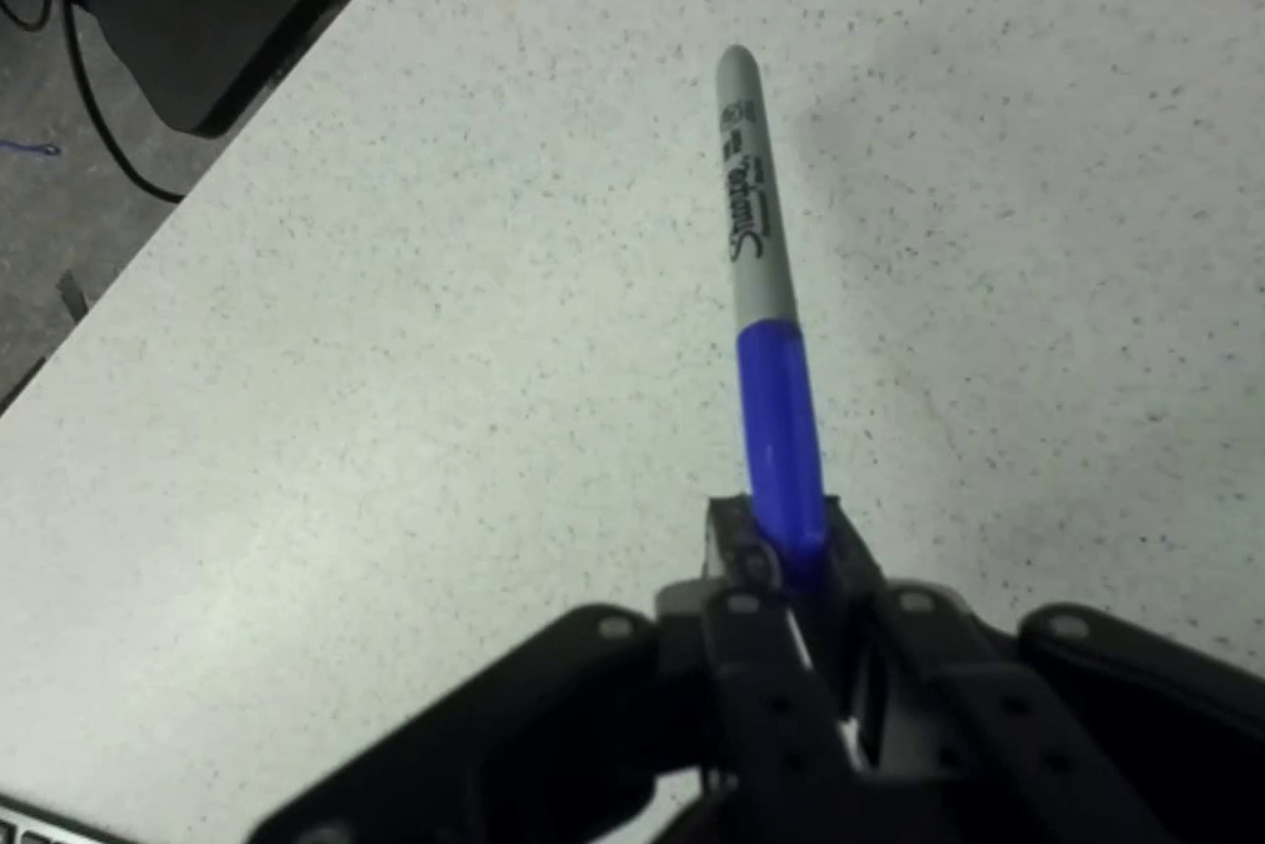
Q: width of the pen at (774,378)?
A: 1.1 centimeters.
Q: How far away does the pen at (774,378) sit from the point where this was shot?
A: 15.8 centimeters.
